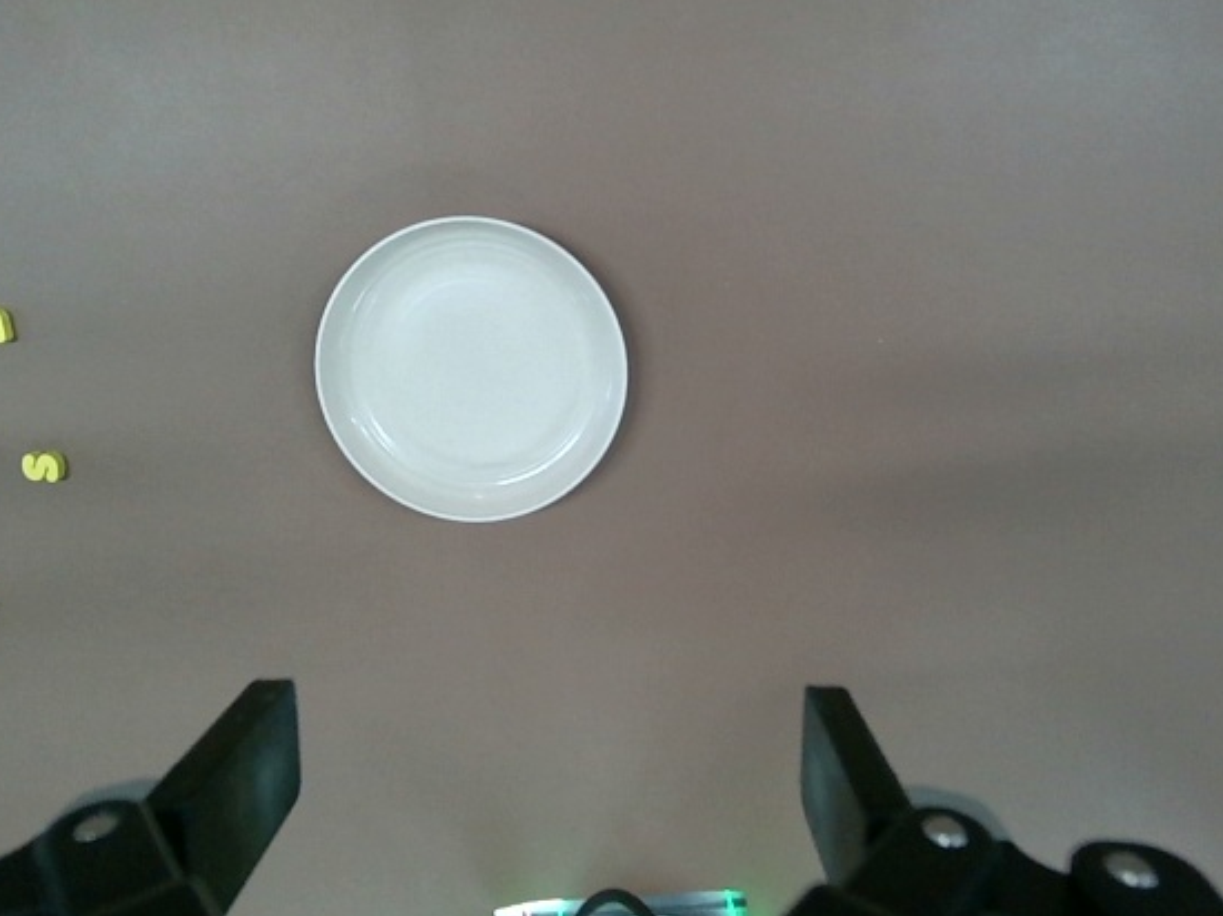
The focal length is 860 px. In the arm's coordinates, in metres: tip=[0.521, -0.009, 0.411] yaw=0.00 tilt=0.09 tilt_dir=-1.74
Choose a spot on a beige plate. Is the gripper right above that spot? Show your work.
Beige plate: at (472, 370)
Spot straight below the gripper: (600, 361)
Error right in the image: about -0.084 m
Error up in the image: about -0.006 m
Image right, in the arm's axes = (cos(yaw), sin(yaw)) = (cos(0.00), sin(0.00)) = (1.000, 0.000)
Image up, in the arm's axes = (-sin(yaw), cos(yaw)) = (0.000, 1.000)
Move = error right * image right + error up * image up = -0.084 * (1.000, 0.000) + (-0.006) * (0.000, 1.000) = (-0.084, -0.006) m
Goal = tip + move = (0.521, -0.009) + (-0.084, -0.006) = (0.437, -0.015) m
Length of the move = sqrt((-0.084)^2 + (-0.006)^2) = 0.084 m
Lined up (within 0.02 m)? 0.084 >= 0.02, so no
